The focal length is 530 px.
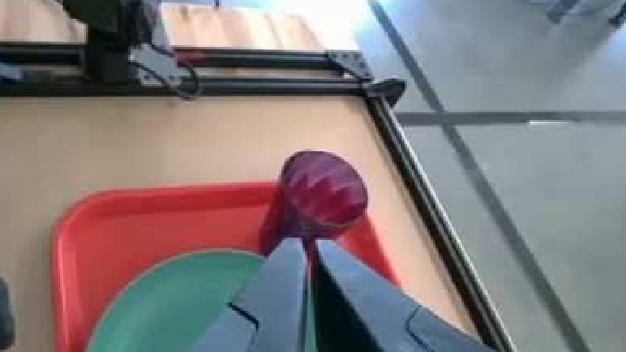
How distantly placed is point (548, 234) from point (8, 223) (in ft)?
6.83

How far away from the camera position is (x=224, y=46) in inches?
29.66

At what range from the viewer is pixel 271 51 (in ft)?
2.51

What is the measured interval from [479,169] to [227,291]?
74.18 inches

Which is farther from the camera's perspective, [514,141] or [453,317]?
[514,141]

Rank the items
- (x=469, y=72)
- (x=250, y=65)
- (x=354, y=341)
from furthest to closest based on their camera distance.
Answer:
(x=469, y=72) > (x=250, y=65) > (x=354, y=341)

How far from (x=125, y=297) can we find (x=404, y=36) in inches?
93.33

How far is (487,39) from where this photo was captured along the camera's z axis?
9.459 ft

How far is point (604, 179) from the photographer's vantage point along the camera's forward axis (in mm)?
2517

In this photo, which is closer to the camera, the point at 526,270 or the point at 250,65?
the point at 250,65

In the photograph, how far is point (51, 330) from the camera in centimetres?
44.5

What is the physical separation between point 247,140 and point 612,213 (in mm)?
2225

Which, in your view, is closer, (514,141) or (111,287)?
(111,287)

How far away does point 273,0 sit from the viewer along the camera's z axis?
2.40 m

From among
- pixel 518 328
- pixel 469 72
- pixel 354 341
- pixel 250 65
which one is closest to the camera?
pixel 354 341

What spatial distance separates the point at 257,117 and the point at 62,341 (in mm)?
370

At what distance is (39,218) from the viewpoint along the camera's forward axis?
500mm

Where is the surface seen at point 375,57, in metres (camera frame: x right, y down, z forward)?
(0.275, -0.533, 2.423)

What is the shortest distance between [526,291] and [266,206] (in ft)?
5.27

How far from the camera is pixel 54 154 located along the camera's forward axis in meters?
0.55

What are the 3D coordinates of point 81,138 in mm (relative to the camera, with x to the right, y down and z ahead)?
(-260, -42, 573)

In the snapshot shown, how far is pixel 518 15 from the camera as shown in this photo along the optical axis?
10.407 ft

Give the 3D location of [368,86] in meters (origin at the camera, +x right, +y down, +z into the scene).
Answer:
(0.079, -0.130, 0.782)
